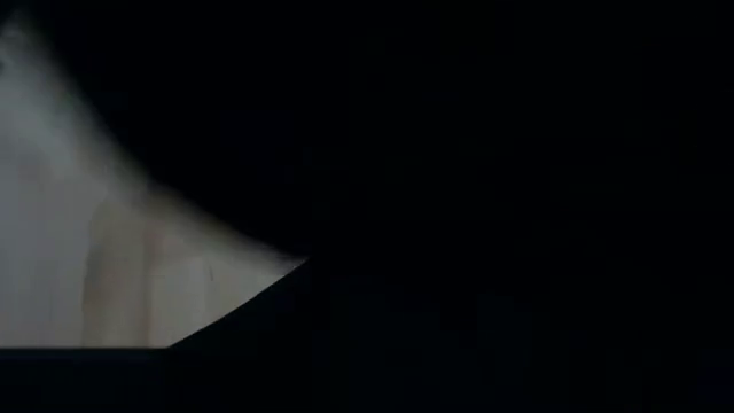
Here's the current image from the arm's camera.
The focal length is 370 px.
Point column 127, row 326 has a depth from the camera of 25.7 cm.
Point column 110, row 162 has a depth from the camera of 33.4 cm.
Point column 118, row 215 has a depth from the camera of 30.4 cm.
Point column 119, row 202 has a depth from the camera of 31.0 cm.
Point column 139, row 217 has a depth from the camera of 30.1 cm.
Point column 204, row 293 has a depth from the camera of 26.3 cm.
